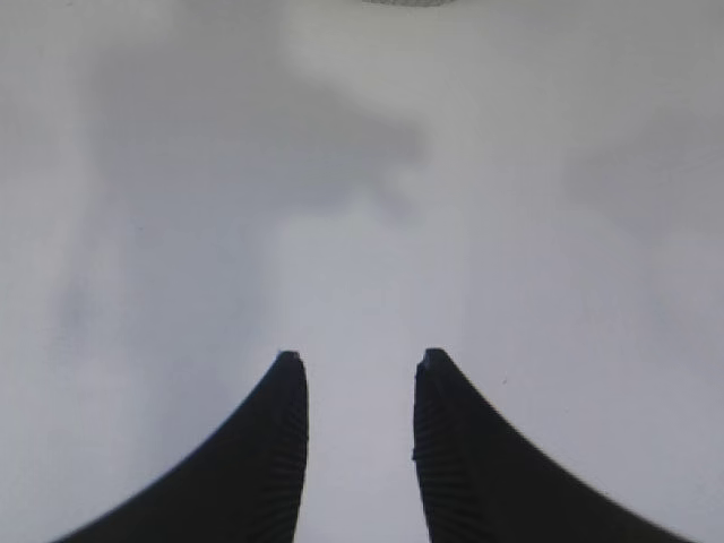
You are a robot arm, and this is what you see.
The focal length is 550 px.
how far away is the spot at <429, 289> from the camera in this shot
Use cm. 29.7 centimetres.
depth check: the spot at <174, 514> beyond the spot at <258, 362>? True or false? False.
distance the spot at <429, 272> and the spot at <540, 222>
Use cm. 6.6 centimetres.
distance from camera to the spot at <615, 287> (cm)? 30.5 centimetres.
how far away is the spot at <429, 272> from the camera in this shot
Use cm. 29.6 centimetres.
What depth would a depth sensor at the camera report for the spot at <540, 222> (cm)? 30.0 centimetres.
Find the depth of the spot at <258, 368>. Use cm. 29.1 centimetres.
